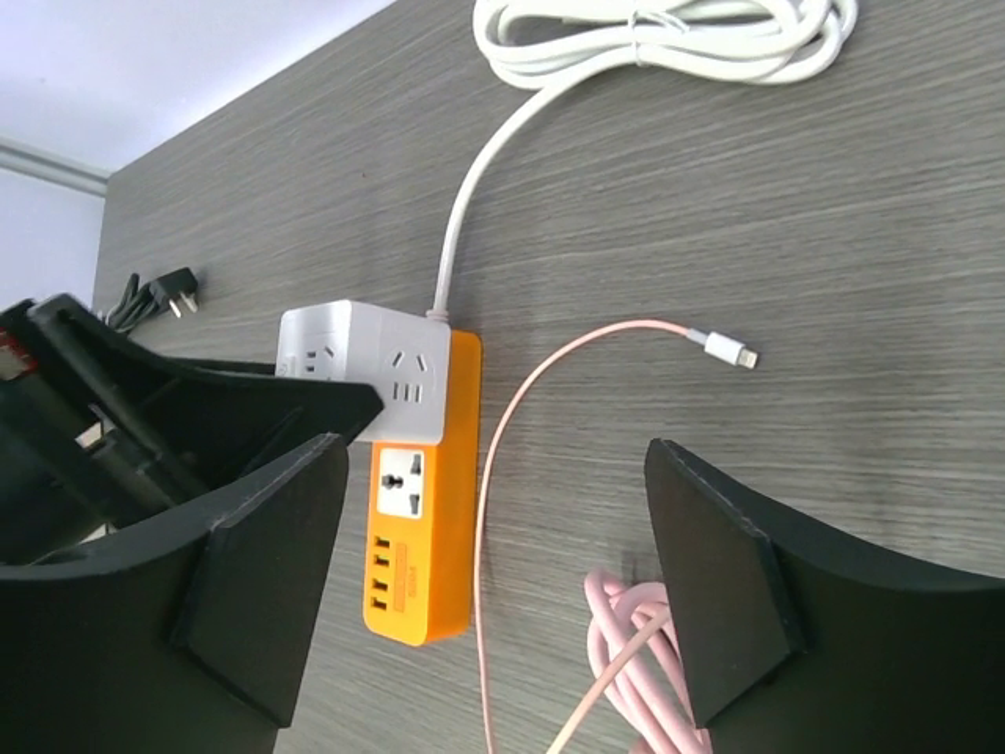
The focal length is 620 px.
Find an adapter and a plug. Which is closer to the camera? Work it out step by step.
Adapter: at (424, 486), depth: about 30.2 cm
Plug: at (173, 289), depth: about 53.4 cm
Depths: 30.2 < 53.4
Answer: adapter
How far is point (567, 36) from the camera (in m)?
0.287
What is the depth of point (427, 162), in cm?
37.6
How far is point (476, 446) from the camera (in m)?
0.318
